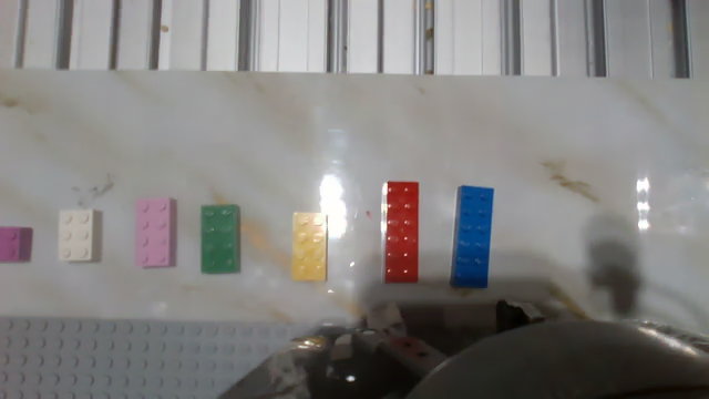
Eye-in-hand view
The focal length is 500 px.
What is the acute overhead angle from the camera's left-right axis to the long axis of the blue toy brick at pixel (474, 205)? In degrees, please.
85
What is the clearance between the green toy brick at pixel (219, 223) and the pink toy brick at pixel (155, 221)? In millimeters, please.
13
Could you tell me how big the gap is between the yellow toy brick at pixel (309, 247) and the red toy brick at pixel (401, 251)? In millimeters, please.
28
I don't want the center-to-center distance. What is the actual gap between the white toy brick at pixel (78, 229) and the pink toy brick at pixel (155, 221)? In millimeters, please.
17
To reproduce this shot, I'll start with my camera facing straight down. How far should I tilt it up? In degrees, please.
7
